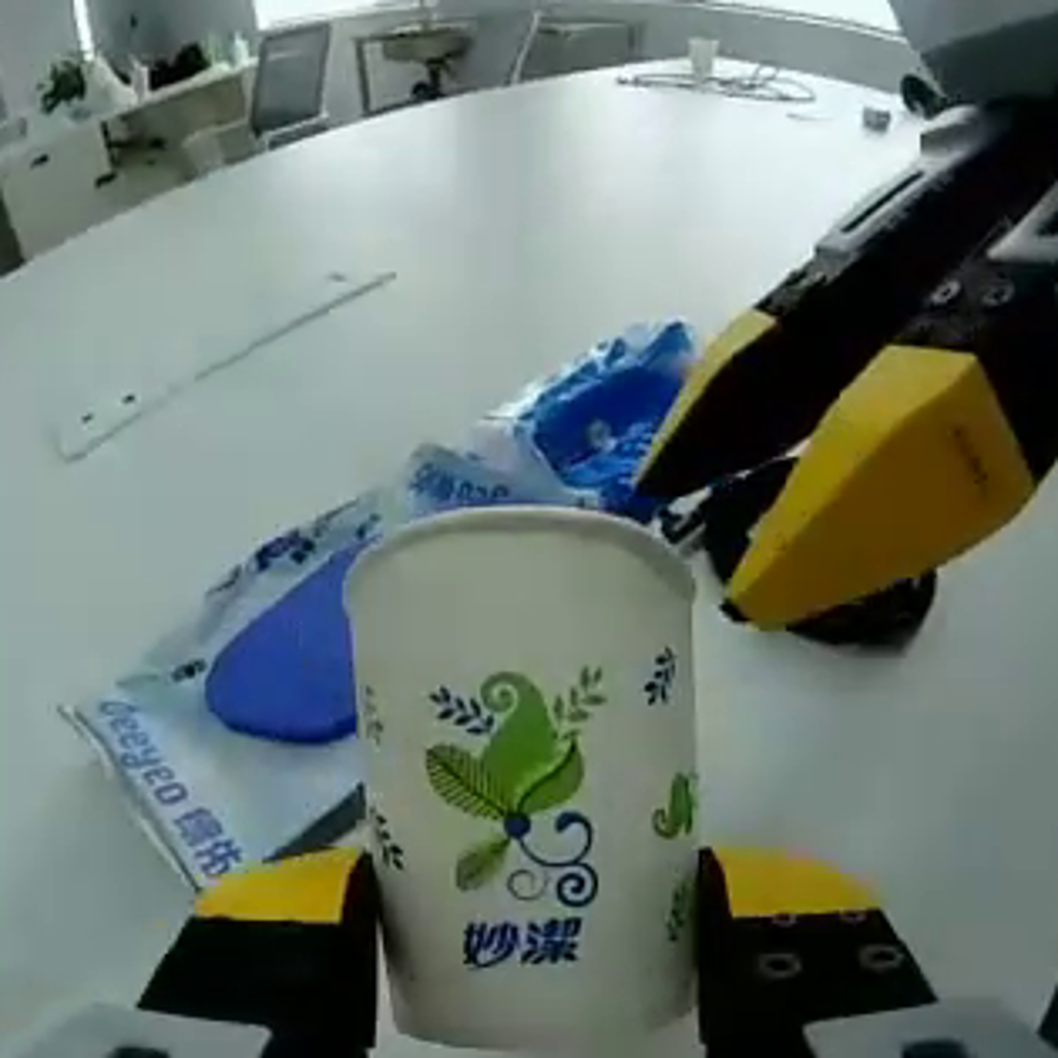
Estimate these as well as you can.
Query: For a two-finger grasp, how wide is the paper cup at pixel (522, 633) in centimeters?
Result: 4.9 cm
